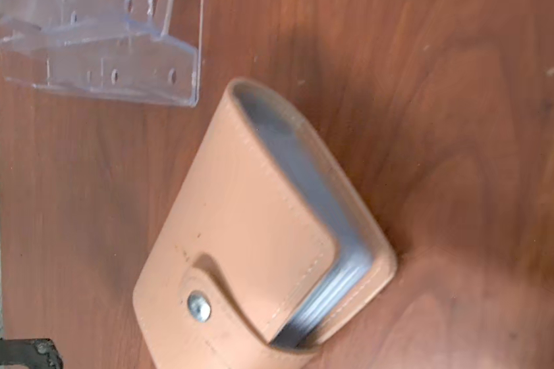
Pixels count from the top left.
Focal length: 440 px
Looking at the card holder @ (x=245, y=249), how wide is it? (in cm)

6.8 centimetres

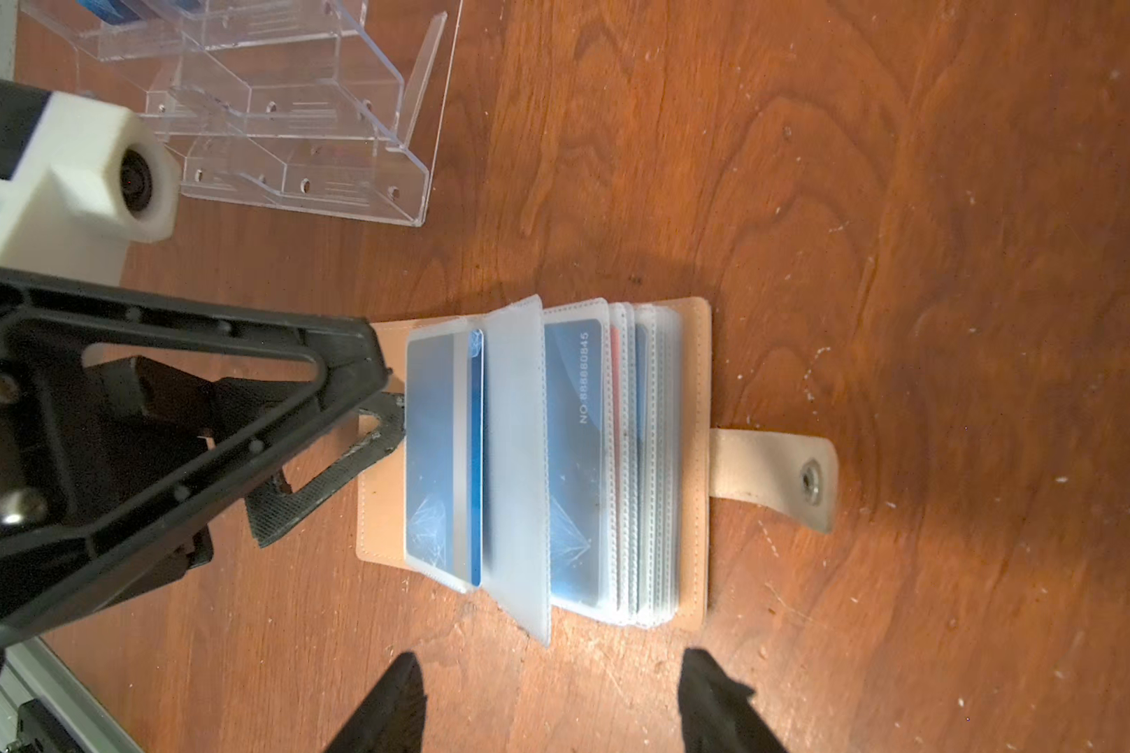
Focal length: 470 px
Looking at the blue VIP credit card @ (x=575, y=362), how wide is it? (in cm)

1.8 centimetres

